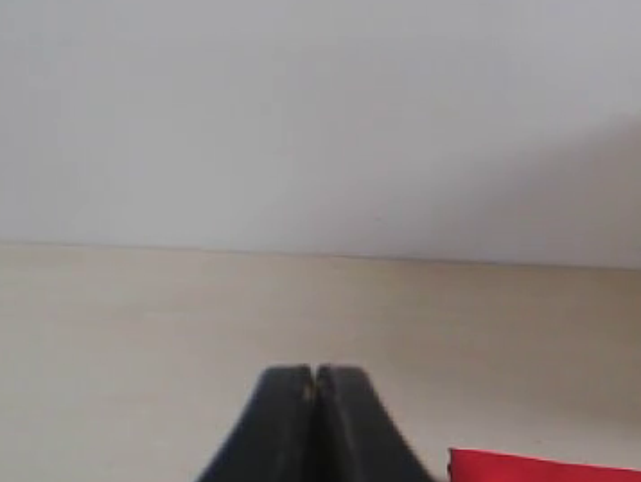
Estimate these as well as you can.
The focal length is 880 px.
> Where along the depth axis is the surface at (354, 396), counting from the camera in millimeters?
108mm.
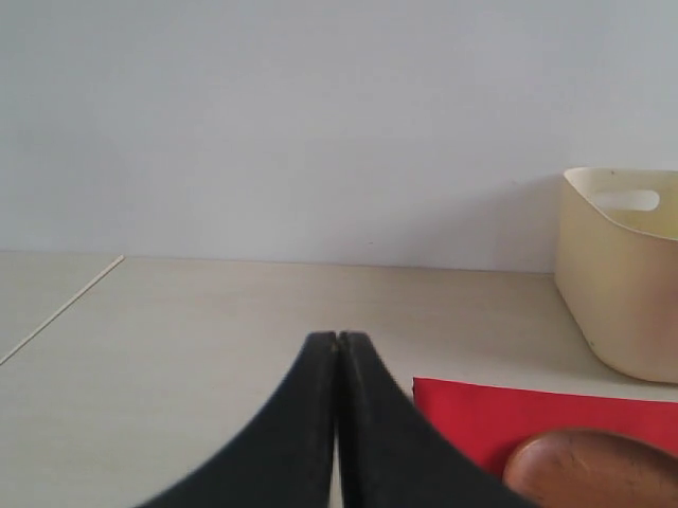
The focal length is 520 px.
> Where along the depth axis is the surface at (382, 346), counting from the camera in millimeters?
461mm.
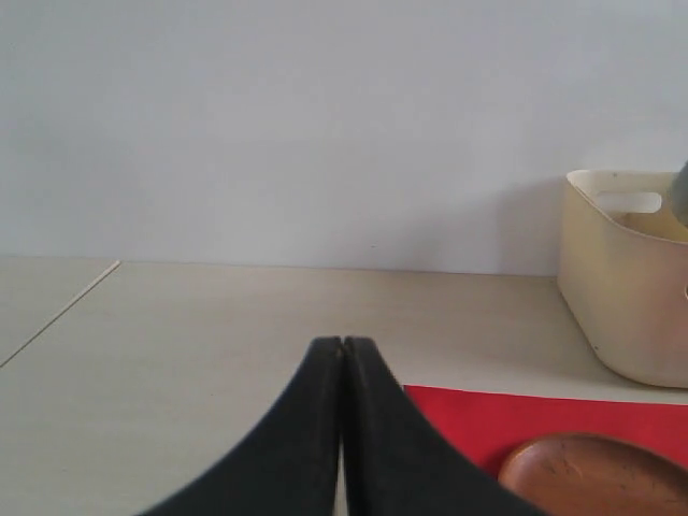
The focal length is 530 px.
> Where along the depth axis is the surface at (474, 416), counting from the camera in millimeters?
429mm.
